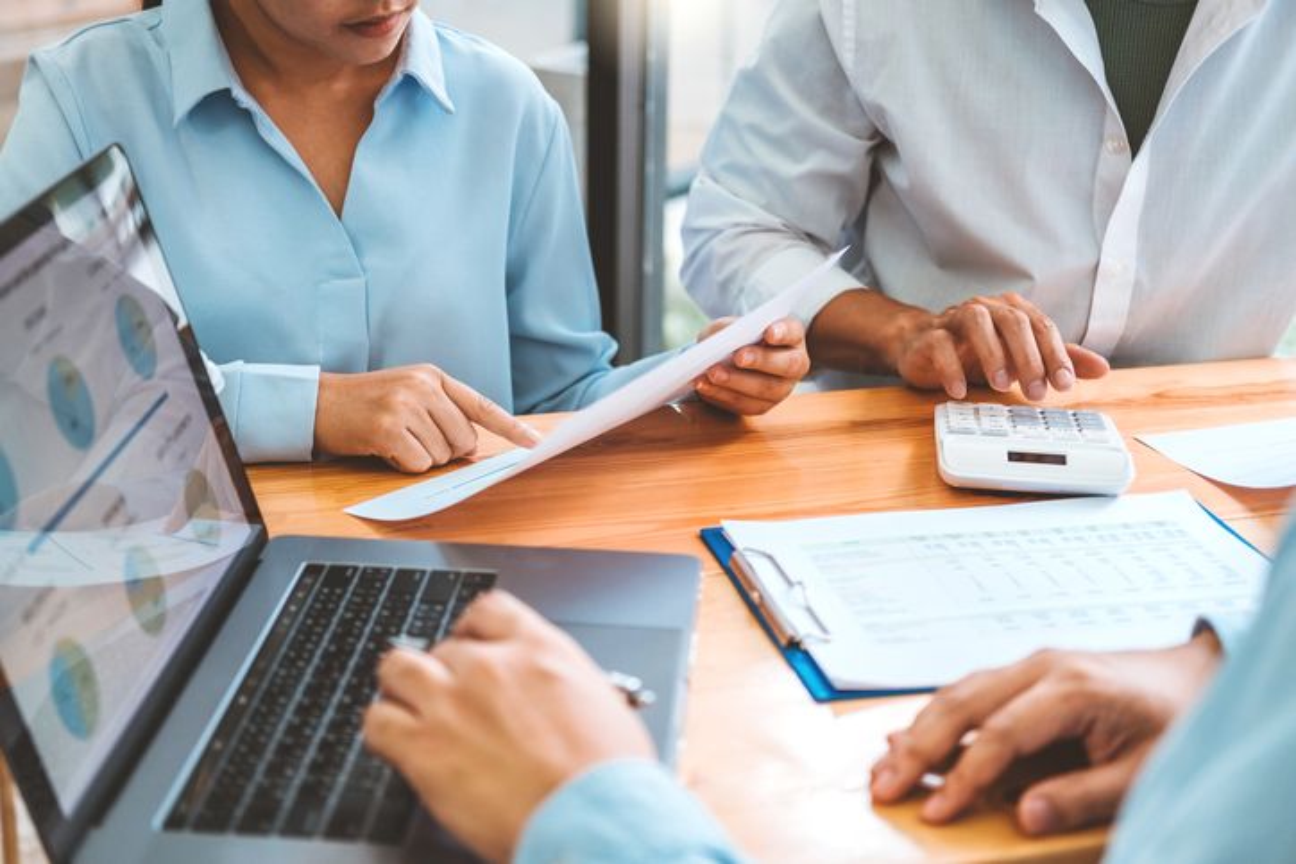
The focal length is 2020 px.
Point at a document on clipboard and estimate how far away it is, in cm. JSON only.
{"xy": [987, 584], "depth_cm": 106.2}
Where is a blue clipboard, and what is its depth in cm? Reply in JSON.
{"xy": [804, 657], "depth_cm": 99.8}
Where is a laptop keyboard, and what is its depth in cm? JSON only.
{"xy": [319, 711], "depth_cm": 93.4}
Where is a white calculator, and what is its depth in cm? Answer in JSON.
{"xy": [1031, 449], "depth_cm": 119.4}
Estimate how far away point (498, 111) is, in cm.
145.6
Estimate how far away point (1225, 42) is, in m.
1.43
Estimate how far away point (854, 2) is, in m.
1.51
